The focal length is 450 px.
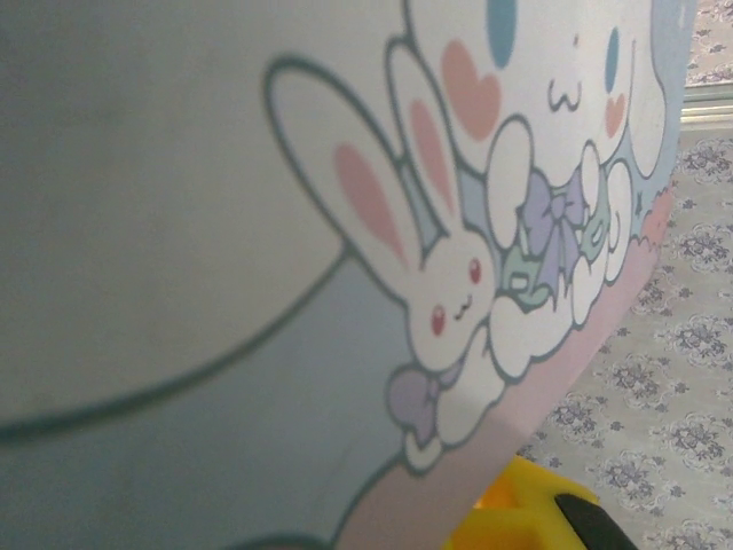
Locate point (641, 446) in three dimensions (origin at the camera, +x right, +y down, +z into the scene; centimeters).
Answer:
(31.8, 20.1, 52.3)

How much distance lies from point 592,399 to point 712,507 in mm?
155

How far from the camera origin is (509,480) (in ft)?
0.214

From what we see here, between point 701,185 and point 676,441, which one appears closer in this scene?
point 676,441

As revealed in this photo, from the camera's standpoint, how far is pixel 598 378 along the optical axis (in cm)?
56.1

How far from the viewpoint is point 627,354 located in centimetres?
55.5

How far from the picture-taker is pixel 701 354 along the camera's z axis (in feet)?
1.720

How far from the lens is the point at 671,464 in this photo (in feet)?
1.666

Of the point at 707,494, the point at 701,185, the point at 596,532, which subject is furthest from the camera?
the point at 701,185

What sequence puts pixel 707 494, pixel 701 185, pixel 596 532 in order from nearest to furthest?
pixel 596 532, pixel 707 494, pixel 701 185

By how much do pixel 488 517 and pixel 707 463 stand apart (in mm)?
594

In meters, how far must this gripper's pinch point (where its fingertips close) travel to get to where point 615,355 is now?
0.561

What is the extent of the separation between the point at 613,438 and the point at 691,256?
0.805 ft

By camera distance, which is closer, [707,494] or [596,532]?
[596,532]

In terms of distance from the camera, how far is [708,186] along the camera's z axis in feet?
1.848

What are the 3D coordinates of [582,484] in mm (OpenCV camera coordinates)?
(253, 251, 536)

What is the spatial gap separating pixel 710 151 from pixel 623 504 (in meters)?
0.451

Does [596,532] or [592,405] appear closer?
[596,532]

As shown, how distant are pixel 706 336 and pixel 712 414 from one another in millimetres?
89

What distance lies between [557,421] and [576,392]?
0.144 feet

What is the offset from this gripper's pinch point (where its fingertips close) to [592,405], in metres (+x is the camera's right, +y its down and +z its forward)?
(0.273, 0.126, 0.463)

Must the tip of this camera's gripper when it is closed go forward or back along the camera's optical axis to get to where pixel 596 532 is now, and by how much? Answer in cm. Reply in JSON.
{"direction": "back", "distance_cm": 3.9}

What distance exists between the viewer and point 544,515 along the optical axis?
5.7 centimetres

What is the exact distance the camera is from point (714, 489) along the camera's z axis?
488mm

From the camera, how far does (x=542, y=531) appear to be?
0.054 metres

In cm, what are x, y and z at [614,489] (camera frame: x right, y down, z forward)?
(28.5, 25.1, 52.2)

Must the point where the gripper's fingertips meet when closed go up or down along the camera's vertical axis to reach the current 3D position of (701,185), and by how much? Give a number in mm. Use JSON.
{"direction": "up", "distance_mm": 151}
